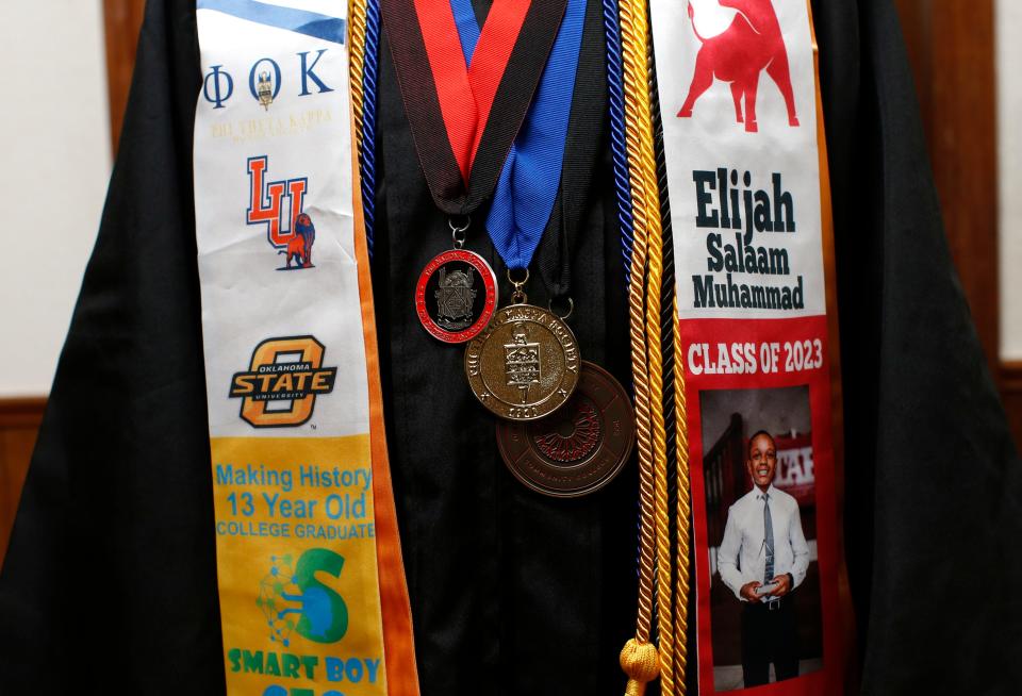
**Question:** Is the gold medallion @ x=523, y=363's width under 4 centimetres?
[a] Yes
[b] No
**Answer:** [b] No

**Question:** Give your best guess for how wide the red and silver medal @ x=456, y=294 is.
[a] 7.5 centimetres
[b] 4.7 centimetres
**Answer:** [b] 4.7 centimetres

**Question:** Sanity check: how long is the red and silver medal @ x=456, y=294 really?
[a] 3.9 centimetres
[b] 2.3 centimetres
[c] 6.8 centimetres
[d] 1.3 centimetres
**Answer:** [c] 6.8 centimetres

**Question:** Whats the length of the bronze medal @ x=573, y=440
[a] 1.9 centimetres
[b] 0.9 centimetres
[c] 7.8 centimetres
[d] 3.9 centimetres
**Answer:** [c] 7.8 centimetres

**Question:** Could you tell me how far apart the bronze medal @ x=573, y=440 and the red and silver medal @ x=456, y=294 really are?
[a] 21.7 centimetres
[b] 43.9 centimetres
[c] 5.3 centimetres
[d] 10.8 centimetres
**Answer:** [d] 10.8 centimetres

